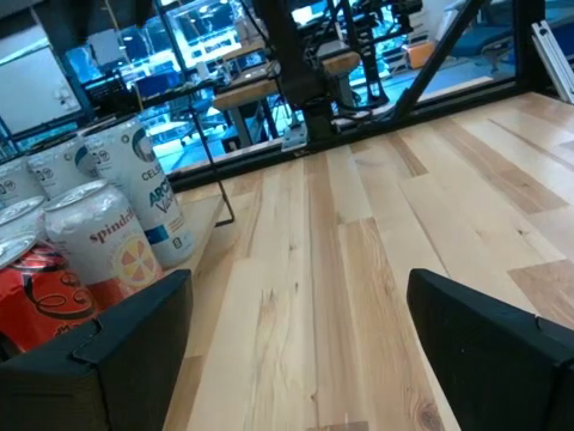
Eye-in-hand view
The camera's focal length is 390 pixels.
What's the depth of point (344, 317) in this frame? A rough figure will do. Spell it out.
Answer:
One foot
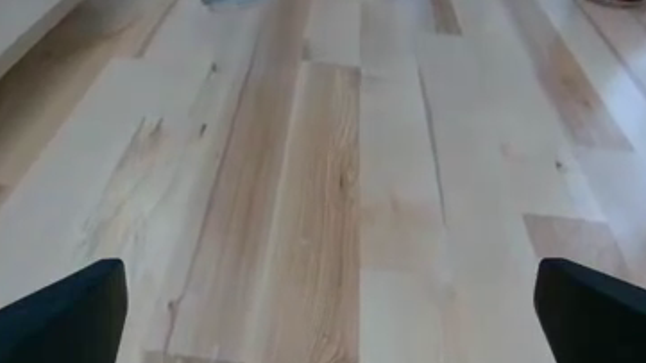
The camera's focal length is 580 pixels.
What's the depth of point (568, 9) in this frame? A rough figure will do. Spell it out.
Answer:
Two feet
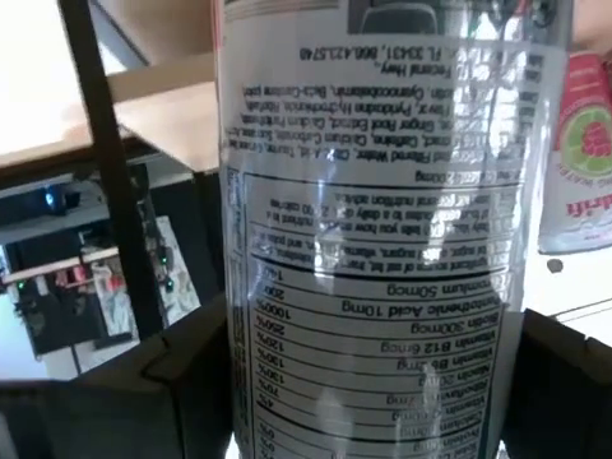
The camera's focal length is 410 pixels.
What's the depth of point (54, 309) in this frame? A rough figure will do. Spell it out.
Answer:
Seven feet
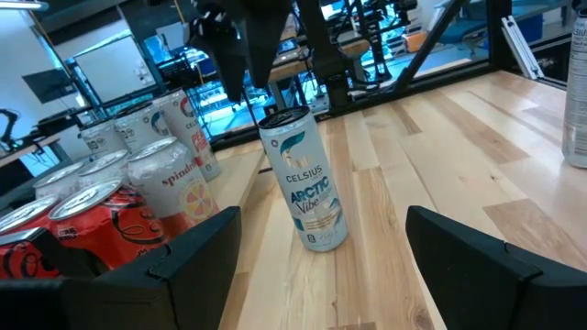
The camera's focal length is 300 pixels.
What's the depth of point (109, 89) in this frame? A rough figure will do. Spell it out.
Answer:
Eleven feet
